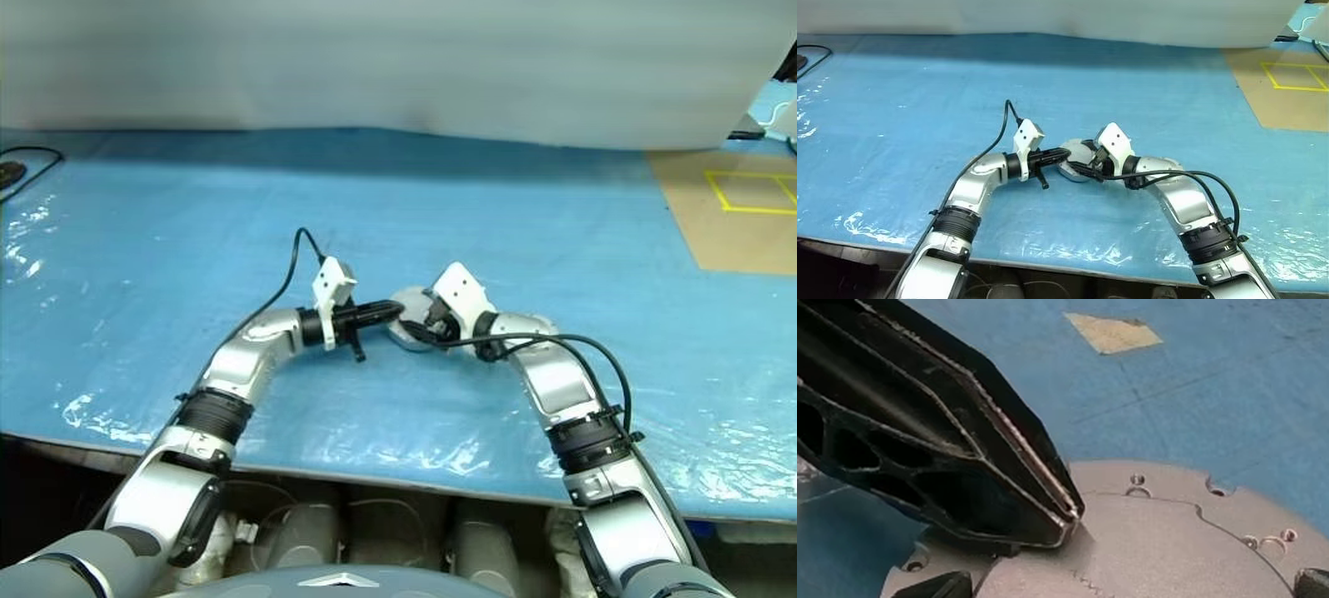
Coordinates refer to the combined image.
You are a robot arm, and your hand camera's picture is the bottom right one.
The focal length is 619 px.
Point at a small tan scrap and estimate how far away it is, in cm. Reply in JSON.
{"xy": [1112, 334], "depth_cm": 22.9}
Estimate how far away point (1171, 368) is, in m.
0.22
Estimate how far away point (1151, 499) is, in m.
0.11
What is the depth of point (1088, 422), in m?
0.20
